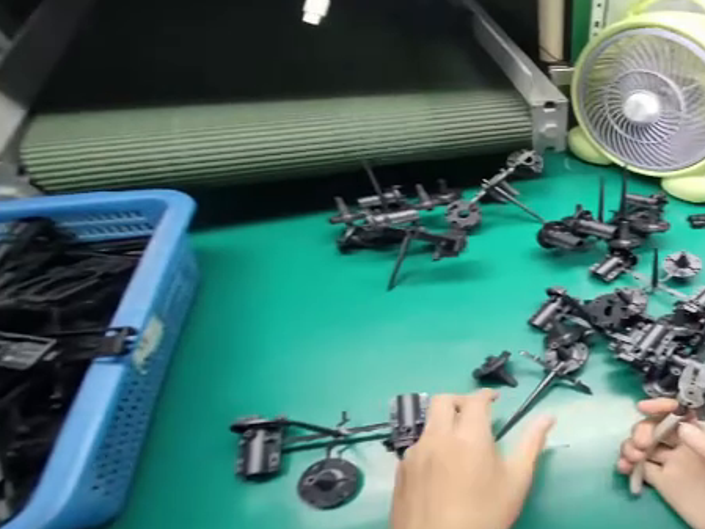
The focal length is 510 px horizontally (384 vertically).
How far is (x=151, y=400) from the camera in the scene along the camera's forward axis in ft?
1.52

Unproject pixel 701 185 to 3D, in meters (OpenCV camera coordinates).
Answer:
(0.371, -0.123, 0.483)

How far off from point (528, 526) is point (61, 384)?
30.9 centimetres

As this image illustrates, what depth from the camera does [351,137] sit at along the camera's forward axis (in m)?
0.54

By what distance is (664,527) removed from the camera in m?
0.28

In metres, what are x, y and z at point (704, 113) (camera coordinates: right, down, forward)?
(0.323, -0.200, 0.415)

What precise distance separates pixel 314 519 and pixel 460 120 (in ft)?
1.46

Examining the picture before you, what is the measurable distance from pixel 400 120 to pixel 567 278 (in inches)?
10.01

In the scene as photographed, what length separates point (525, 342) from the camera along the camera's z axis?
1.359 feet

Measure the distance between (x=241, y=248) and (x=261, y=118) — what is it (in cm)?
17.0

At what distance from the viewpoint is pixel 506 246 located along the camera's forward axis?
1.678 feet

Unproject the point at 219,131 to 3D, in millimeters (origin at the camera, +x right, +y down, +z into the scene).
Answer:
(-106, -160, 566)

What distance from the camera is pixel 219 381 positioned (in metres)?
0.47

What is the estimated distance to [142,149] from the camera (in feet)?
1.90

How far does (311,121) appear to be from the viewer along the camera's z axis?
54.7 centimetres

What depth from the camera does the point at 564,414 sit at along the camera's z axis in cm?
35.4
